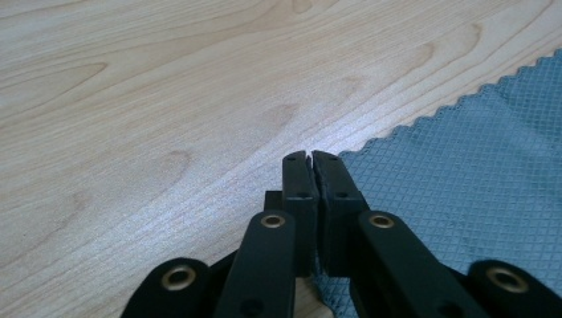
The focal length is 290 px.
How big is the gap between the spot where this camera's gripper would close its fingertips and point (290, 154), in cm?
1.2

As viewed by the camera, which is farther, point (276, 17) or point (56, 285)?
point (276, 17)

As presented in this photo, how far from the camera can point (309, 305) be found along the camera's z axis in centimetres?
8.2

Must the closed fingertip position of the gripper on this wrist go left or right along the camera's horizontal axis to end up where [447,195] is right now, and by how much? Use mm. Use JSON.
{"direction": "right", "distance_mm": 58}

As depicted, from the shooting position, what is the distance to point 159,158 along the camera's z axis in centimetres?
11.8

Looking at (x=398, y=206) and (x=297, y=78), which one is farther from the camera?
(x=297, y=78)

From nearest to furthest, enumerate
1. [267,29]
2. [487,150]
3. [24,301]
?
[24,301], [487,150], [267,29]

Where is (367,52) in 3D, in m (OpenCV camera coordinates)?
(0.044, -0.055, 0.147)

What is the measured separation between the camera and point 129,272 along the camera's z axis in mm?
99

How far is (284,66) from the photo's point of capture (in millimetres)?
140

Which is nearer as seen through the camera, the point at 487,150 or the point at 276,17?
the point at 487,150

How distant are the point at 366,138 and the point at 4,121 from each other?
155 mm

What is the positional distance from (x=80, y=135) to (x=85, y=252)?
0.163 ft

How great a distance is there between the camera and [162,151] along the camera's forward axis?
119mm

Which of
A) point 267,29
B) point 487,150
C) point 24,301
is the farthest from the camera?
point 267,29

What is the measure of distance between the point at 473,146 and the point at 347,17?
92 millimetres

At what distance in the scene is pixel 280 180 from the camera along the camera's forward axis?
0.375ft

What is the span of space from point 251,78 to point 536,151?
132 mm

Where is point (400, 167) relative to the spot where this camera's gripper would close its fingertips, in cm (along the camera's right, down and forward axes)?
(4.0, -0.4, 0.6)

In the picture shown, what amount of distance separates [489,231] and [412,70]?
8.0 centimetres

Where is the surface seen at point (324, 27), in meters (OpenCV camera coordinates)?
(0.023, -0.071, 0.153)

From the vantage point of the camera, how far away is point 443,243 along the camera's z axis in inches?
4.06

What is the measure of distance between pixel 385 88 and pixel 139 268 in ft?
0.420

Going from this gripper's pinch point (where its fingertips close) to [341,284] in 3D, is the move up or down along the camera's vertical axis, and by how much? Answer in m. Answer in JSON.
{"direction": "down", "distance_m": 0.029}

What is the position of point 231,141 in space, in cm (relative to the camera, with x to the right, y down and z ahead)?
(-2.1, -0.8, 12.2)

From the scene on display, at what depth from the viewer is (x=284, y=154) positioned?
120mm

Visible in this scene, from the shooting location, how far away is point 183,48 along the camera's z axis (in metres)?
0.143
